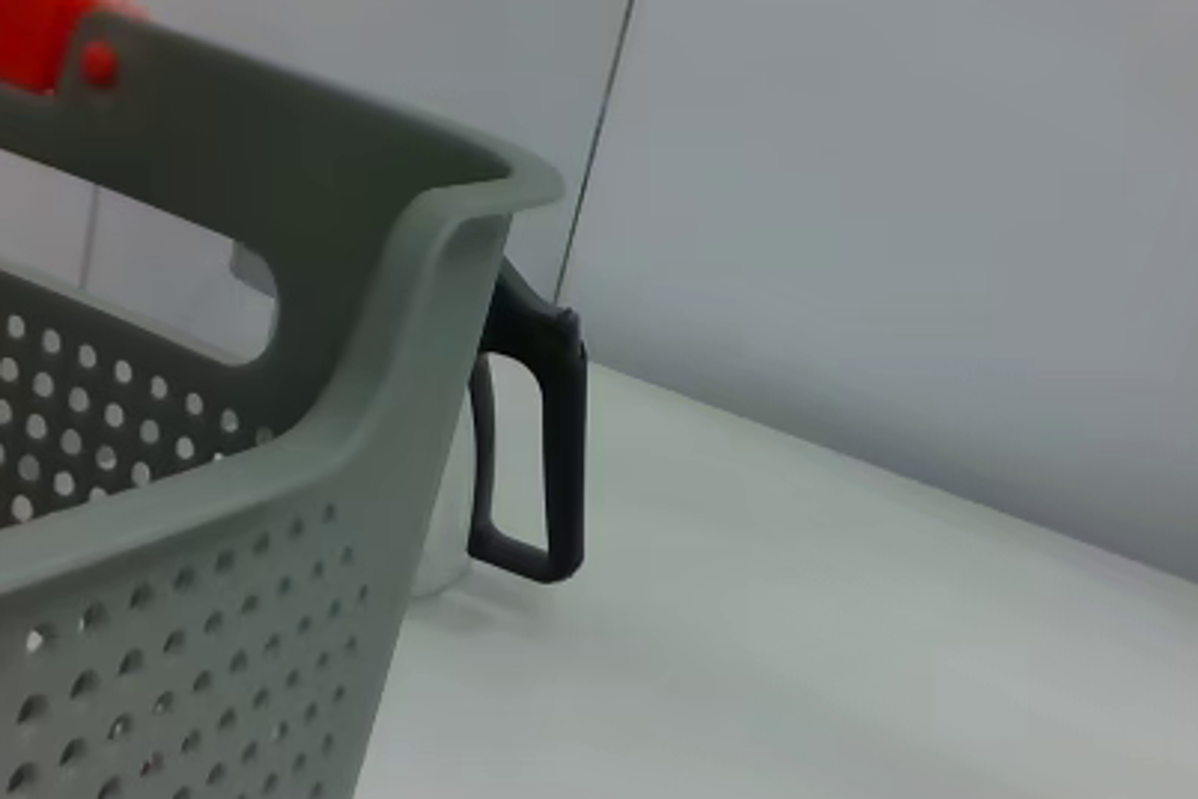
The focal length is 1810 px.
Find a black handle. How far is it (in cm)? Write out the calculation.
Location: (528, 329)
Opposite edges: (525, 576), (531, 290)
Apparent size = sqrt((531 - 525)**2 + (576 - 290)**2) = 286 px
True size ~ 10.0 cm
Distance = focal length * true size / apparent size = 1810 * 10.0 / 286 = 63.3 cm
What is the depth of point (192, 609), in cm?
26.0
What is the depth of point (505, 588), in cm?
65.2
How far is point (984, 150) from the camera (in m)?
0.901
